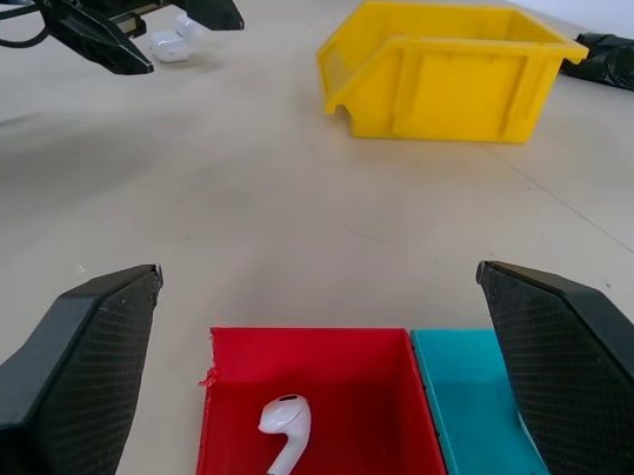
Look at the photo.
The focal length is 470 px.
How much more remote from the camera is the spot at 460,263 than the spot at 551,426 in millimetres? Digits only.
188
In this picture, how far from the camera is the spot at 287,312 in millimetres? Digits only.
224
Need depth of the spot at 89,426 from the camera. (in millimetres) Digits only.
64
distance from camera to the spot at 612,251 in millimetres? Digits only.
286
Looking at this photo, is the spot at 39,216 or the spot at 302,115 farther from where the picture was taken?
spot at 302,115
